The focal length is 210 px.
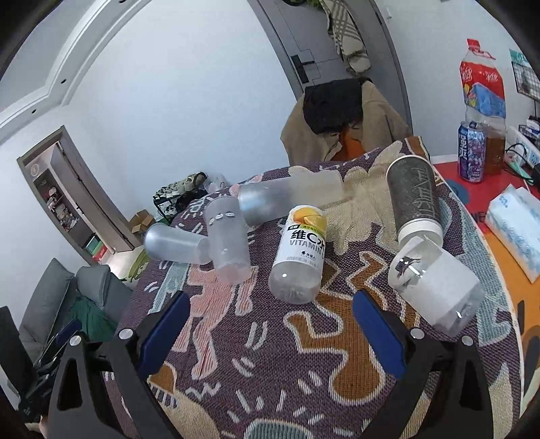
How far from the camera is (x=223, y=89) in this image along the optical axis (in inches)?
52.00

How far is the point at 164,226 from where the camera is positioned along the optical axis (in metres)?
0.41

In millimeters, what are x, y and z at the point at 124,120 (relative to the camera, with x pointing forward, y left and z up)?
(1482, 1467, 1117)

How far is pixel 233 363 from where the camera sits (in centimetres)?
21.7

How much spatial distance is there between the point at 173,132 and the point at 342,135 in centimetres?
152.8

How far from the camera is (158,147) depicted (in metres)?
1.71

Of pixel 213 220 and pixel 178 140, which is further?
pixel 178 140

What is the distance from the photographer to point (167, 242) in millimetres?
385

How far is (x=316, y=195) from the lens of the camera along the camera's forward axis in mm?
363

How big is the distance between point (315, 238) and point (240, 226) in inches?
5.49

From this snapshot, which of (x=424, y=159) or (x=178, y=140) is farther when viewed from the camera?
(x=178, y=140)

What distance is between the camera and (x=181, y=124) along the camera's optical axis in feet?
5.07

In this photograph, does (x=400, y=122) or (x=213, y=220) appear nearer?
(x=213, y=220)

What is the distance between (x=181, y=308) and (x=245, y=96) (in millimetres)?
1666

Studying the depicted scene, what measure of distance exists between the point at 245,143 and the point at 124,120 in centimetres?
133.1

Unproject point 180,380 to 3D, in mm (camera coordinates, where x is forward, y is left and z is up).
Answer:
(217, 126, -210)

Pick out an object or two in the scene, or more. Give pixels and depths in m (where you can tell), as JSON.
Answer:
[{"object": "clear white-labelled cup", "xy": [435, 290]}, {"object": "can", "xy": [471, 152]}, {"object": "vitamin bottle", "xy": [300, 253], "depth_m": 0.234}, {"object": "large drink bottle", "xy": [483, 101]}, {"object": "tissue pack", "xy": [516, 223]}, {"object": "dark tumbler", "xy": [413, 203], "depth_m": 0.209}]

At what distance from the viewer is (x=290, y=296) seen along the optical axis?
240mm
